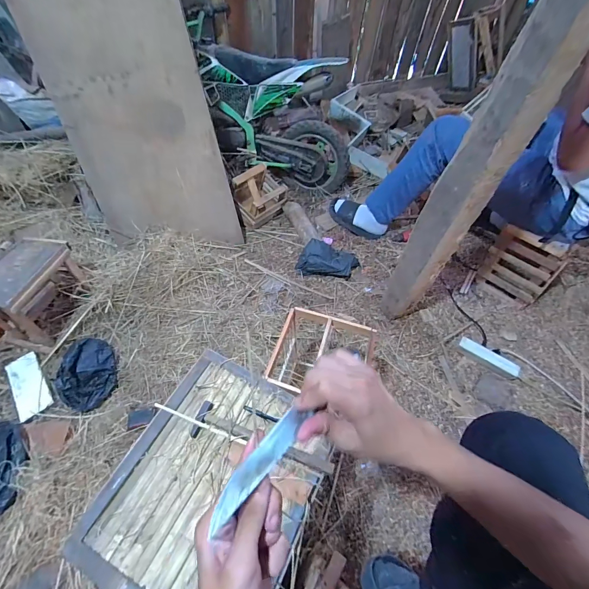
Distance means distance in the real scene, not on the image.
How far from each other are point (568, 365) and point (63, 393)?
161.1cm

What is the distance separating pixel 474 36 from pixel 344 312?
1977 mm

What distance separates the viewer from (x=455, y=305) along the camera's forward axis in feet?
3.85

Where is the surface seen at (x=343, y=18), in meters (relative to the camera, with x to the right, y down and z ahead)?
(0.280, -1.565, 1.789)

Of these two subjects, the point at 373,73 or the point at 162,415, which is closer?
the point at 162,415

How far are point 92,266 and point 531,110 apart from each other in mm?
1362

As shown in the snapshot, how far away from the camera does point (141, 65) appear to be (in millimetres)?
1063

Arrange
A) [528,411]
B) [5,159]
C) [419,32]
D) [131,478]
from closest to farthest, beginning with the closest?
[131,478], [528,411], [5,159], [419,32]

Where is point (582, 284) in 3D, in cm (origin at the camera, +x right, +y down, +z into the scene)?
(109.6, -4.0, 121.7)

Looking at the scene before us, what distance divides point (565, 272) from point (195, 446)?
1.42 meters

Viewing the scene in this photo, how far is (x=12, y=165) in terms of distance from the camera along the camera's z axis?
1.37 m

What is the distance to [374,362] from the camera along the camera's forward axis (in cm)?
106.6

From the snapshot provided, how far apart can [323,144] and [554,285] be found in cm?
114.2

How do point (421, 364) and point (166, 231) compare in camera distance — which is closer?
point (421, 364)

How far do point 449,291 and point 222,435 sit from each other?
0.99m

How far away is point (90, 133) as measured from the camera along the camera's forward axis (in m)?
1.10

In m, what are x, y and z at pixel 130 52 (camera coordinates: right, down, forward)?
(-0.538, -0.794, 1.035)

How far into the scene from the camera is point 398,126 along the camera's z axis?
6.610 ft

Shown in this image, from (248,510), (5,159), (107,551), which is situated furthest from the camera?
(5,159)

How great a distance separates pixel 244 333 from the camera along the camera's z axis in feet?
3.76

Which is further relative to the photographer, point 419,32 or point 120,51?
point 419,32

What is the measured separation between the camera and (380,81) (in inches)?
85.58

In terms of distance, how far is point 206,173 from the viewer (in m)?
1.26
